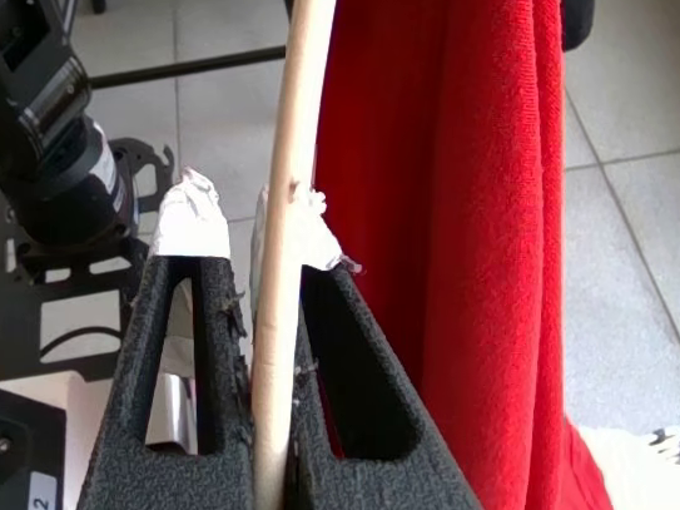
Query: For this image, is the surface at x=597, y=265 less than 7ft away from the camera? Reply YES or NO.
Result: YES
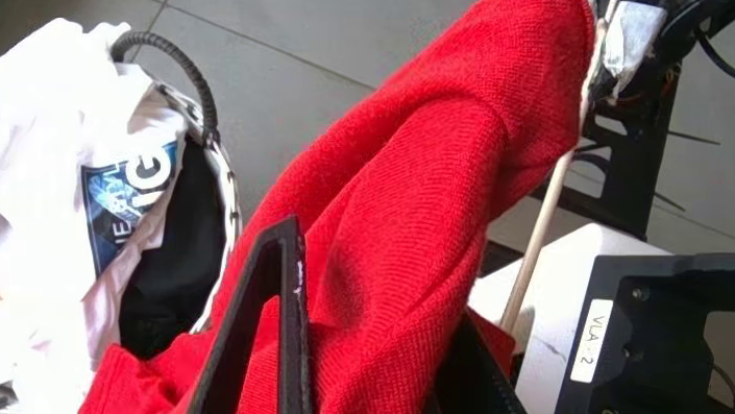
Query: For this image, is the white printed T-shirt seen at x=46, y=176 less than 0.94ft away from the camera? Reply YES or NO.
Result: NO
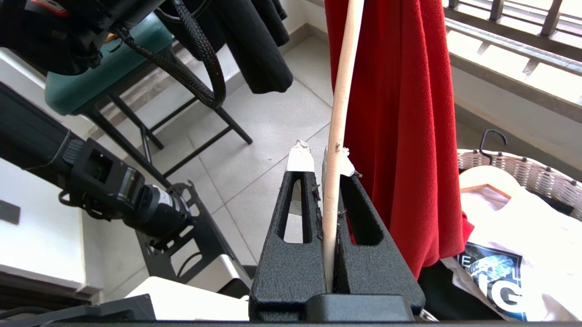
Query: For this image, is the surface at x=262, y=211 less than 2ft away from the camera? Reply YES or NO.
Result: NO
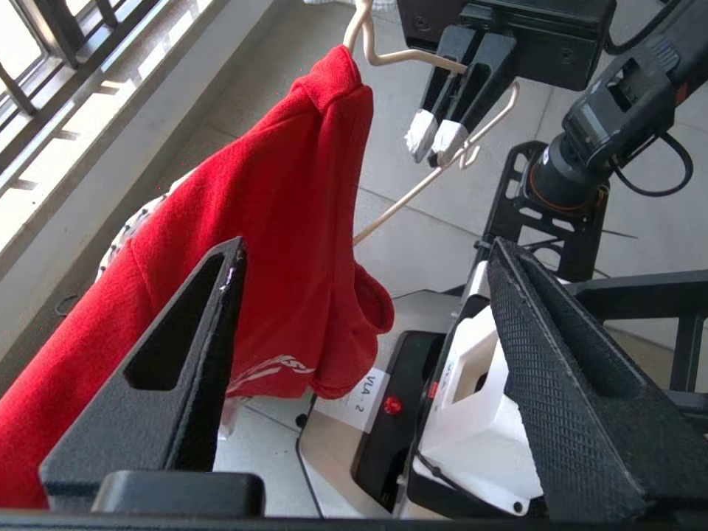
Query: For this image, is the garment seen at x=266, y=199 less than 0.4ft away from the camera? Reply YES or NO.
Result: NO
